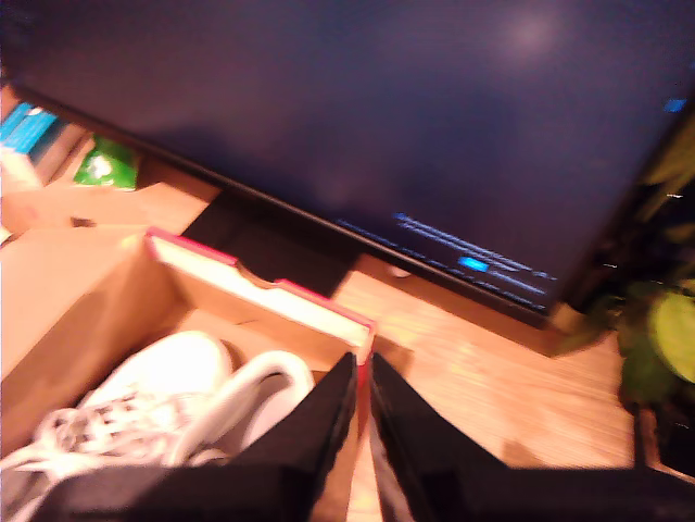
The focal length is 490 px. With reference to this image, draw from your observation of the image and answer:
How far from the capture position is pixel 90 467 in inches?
12.39

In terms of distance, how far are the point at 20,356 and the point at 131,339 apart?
0.112m

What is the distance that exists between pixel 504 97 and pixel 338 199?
155 mm

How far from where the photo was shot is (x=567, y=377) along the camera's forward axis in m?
0.477

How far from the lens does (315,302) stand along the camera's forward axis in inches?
14.96

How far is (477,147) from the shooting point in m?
0.302

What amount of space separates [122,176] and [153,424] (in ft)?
1.102

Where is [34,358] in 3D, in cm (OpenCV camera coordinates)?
(-22.6, 6.9, 35.1)

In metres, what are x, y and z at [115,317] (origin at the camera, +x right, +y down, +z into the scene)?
(-0.199, 0.047, 0.415)

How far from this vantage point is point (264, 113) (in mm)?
363

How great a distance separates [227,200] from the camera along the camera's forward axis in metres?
0.581

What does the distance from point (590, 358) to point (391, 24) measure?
14.89 inches

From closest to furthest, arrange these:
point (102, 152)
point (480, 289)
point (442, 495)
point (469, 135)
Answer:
point (442, 495) → point (469, 135) → point (480, 289) → point (102, 152)

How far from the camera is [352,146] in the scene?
346mm

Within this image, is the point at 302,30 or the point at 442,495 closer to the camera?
the point at 442,495

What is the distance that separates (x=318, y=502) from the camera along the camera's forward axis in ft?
0.256

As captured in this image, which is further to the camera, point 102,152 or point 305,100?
point 102,152
